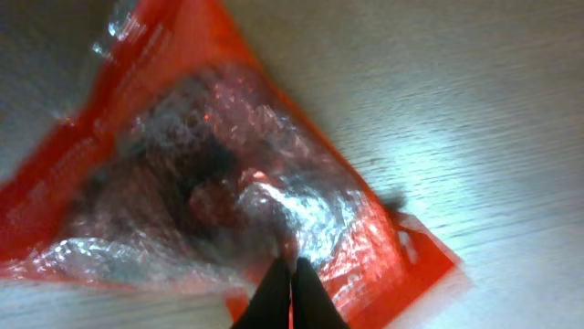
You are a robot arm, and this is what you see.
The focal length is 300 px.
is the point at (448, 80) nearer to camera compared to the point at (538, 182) yes
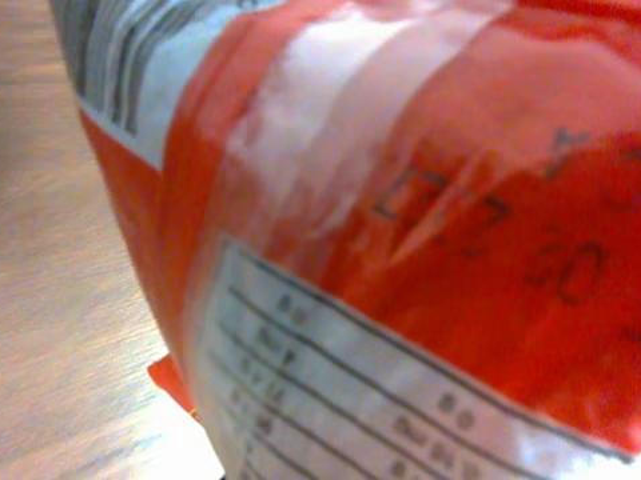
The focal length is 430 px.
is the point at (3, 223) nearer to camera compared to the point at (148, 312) yes
